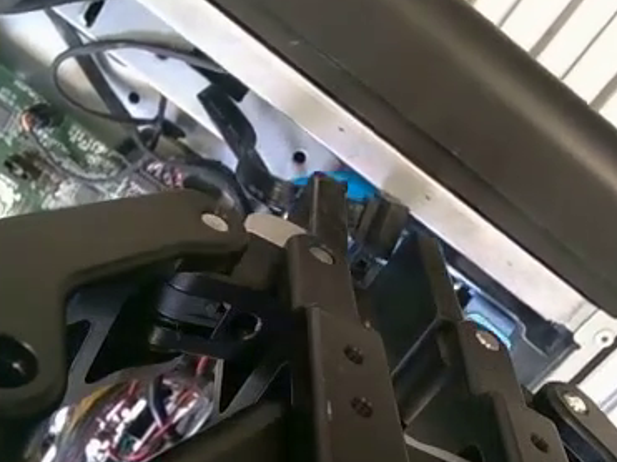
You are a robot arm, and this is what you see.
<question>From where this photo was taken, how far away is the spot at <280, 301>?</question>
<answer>11.3 cm</answer>
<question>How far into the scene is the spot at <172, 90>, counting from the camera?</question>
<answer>24.6 cm</answer>
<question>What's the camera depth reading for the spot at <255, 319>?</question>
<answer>11.2 cm</answer>
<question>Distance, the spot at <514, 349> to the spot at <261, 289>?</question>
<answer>10.3 cm</answer>
